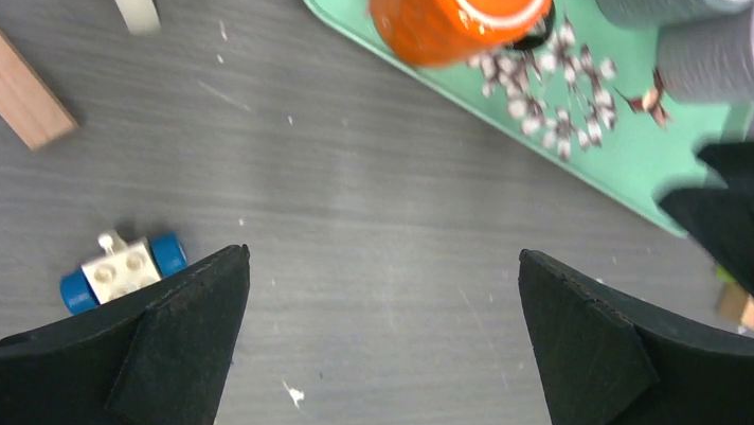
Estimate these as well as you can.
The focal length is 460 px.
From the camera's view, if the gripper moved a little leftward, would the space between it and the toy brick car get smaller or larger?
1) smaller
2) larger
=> 1) smaller
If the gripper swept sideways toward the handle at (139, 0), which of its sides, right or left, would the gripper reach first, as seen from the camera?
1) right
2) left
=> 1) right
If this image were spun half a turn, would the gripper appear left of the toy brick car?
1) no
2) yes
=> 2) yes
